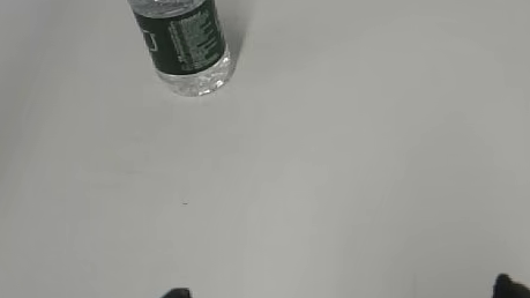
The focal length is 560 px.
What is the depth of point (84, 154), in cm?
43.3
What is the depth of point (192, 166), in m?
0.425
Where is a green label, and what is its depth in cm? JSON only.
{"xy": [186, 43], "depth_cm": 42.4}
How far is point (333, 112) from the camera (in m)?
0.456
